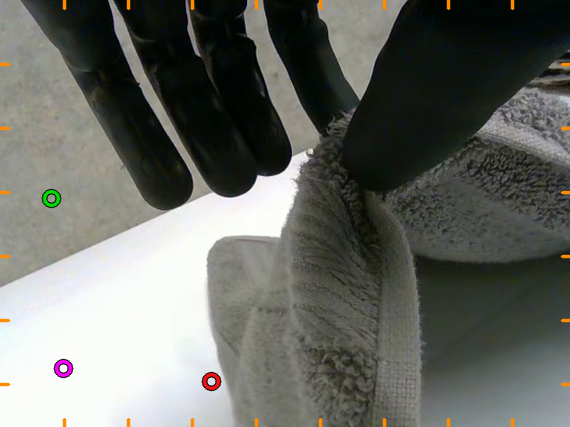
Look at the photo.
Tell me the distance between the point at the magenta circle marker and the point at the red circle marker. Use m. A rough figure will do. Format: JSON {"answer_m": 0.16}
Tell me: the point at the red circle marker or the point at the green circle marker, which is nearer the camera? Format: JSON {"answer": "point at the red circle marker"}
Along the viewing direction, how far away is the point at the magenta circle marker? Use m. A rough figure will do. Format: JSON {"answer_m": 0.37}
